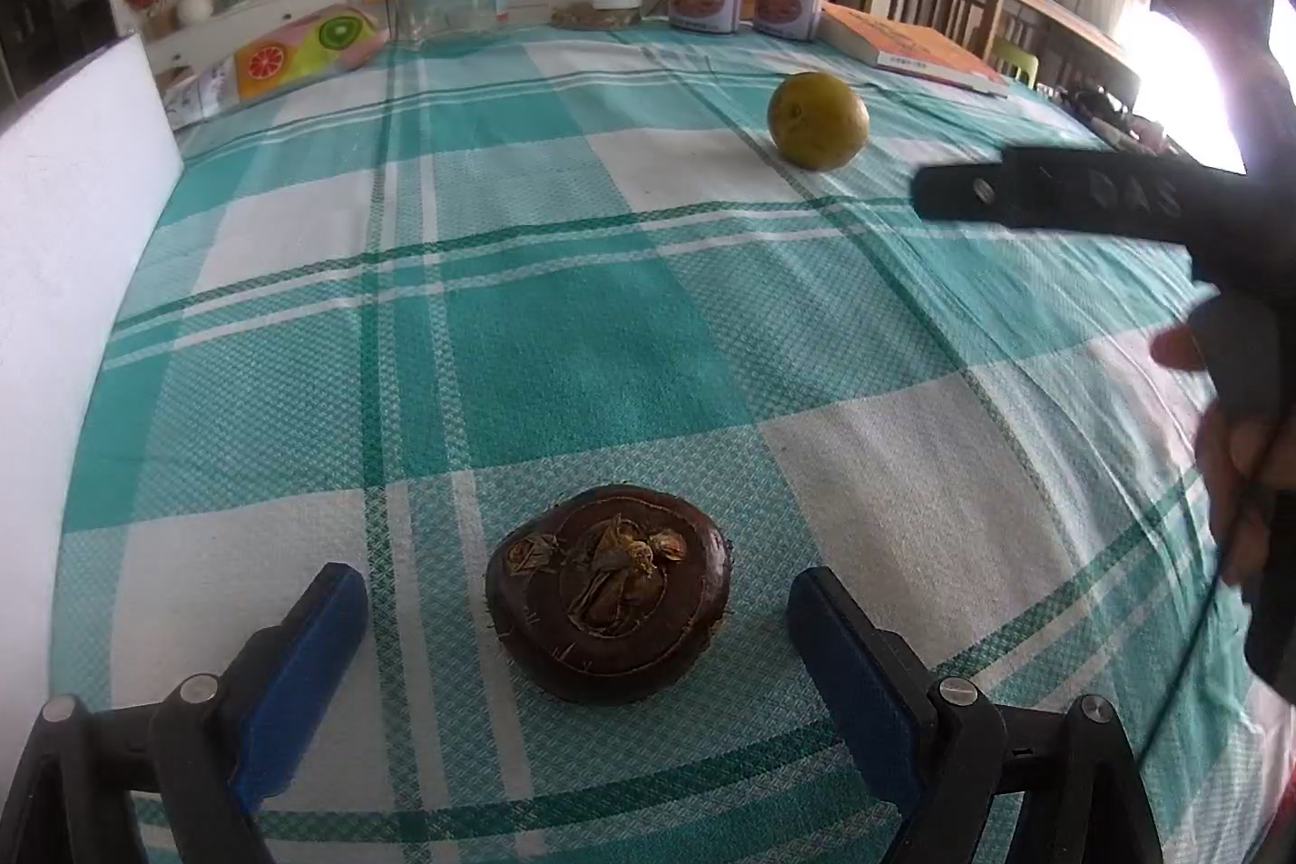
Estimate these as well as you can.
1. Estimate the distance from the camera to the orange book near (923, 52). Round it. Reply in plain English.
Along the camera's viewing axis, the orange book near (923, 52) is 38 cm out.
